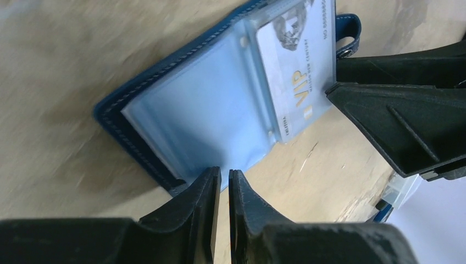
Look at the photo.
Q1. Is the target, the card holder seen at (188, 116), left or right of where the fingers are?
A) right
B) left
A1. B

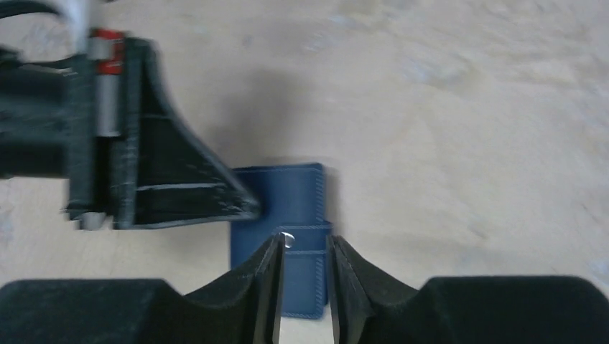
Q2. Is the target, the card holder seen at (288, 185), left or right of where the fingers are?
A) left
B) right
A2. A

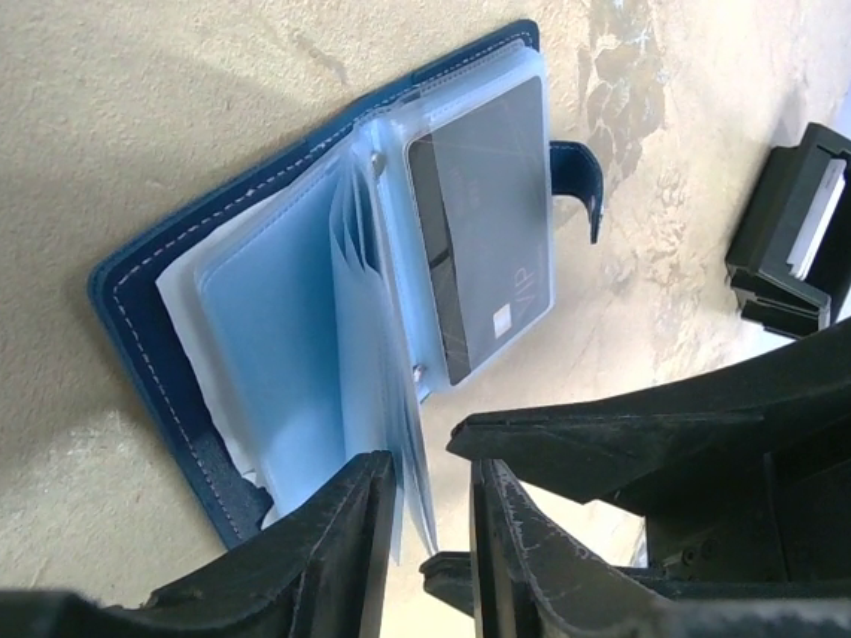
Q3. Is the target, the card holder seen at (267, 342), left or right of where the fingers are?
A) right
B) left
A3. B

